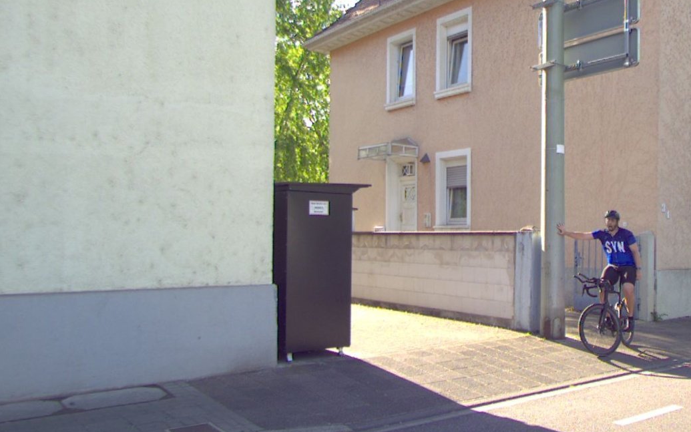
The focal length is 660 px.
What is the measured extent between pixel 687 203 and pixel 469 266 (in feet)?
15.6

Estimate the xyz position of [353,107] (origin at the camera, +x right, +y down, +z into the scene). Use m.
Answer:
(0.30, -3.15, 20.24)

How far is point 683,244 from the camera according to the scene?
466 inches

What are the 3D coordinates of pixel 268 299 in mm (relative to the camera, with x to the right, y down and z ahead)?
(-806, 868, 7292)

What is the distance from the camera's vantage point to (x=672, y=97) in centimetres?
1168

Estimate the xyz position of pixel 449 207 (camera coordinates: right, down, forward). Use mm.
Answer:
(2683, -208, 16785)

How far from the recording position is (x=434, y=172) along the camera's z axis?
55.7 feet

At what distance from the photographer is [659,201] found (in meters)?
11.5

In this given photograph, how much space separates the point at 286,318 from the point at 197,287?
1.14 metres

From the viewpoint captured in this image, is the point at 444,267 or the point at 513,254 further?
the point at 444,267

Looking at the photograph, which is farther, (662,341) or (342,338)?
(662,341)

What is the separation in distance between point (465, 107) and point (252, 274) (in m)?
10.0

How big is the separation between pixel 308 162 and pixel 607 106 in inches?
692

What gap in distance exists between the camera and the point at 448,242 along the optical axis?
1120 centimetres

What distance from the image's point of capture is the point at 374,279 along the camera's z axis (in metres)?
13.1

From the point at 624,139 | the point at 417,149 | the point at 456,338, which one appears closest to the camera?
the point at 456,338

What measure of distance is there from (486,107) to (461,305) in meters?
6.04

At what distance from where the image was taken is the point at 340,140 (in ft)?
68.4

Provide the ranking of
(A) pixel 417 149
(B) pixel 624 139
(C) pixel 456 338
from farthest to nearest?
1. (A) pixel 417 149
2. (B) pixel 624 139
3. (C) pixel 456 338

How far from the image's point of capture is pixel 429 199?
673 inches

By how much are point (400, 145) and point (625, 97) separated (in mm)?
7139

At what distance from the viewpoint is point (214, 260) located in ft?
23.2

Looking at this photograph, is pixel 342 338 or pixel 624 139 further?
pixel 624 139
